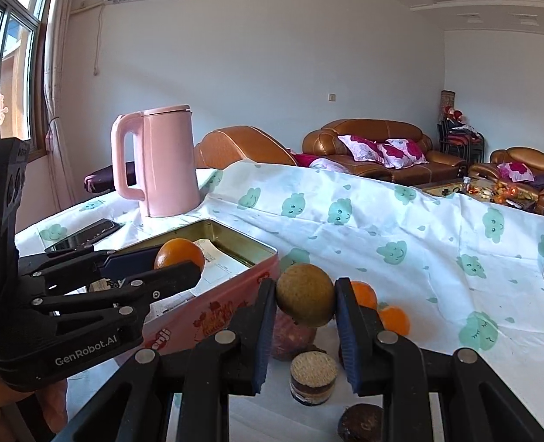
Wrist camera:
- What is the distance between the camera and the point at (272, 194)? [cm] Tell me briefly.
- Approximately 53.2 cm.
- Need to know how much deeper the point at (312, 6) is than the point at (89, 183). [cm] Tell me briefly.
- 69.6 cm.
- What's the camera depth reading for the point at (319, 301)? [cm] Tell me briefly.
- About 10.3 cm from the camera.
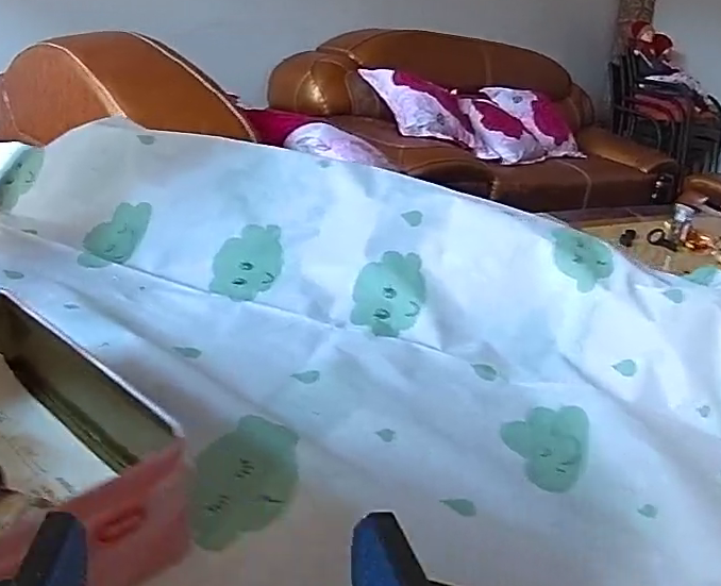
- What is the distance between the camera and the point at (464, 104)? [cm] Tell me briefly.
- Approximately 269.5 cm.
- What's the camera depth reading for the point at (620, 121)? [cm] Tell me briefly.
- About 389.4 cm from the camera.
